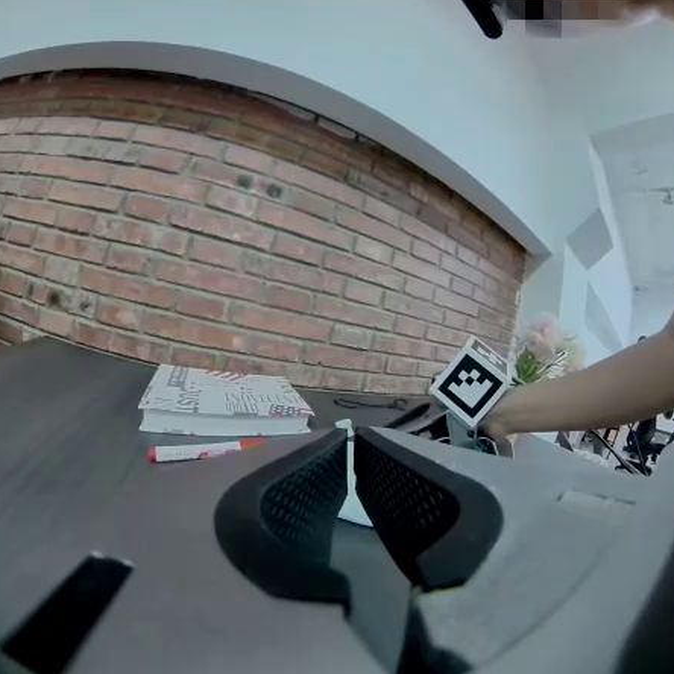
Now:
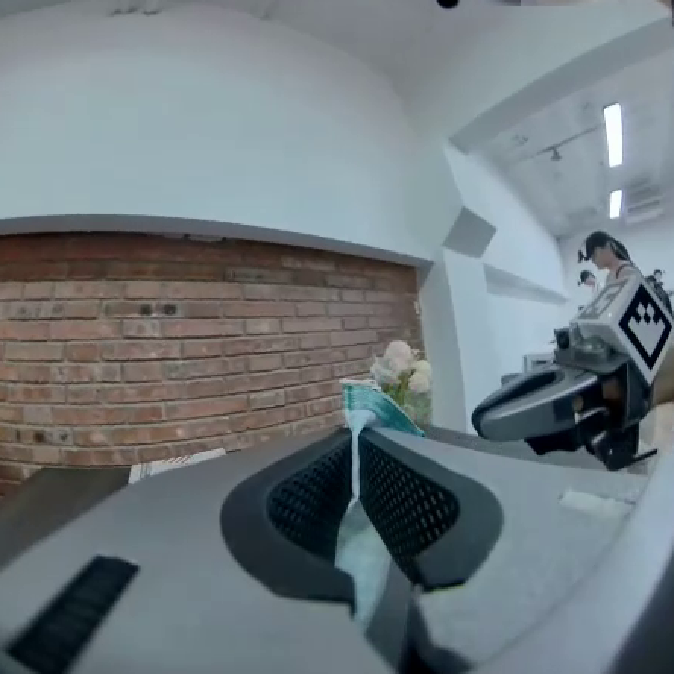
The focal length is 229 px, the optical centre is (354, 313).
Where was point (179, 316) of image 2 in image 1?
[283, 203]
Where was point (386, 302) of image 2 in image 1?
[494, 278]
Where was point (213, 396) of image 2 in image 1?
[292, 311]
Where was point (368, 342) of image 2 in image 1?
[467, 313]
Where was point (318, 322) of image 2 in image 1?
[429, 270]
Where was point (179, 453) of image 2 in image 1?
[228, 367]
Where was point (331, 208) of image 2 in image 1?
[481, 151]
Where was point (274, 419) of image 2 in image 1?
[350, 363]
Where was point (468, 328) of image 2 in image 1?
hidden
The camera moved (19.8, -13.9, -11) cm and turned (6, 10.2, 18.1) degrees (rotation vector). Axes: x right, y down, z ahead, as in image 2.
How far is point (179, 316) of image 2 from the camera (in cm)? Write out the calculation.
In image 1: (283, 203)
Lens distortion: too large to triangulate
Depth: about 58.1 cm
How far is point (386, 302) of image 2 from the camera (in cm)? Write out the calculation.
In image 1: (494, 278)
Lens distortion: too large to triangulate
Depth: about 103.9 cm
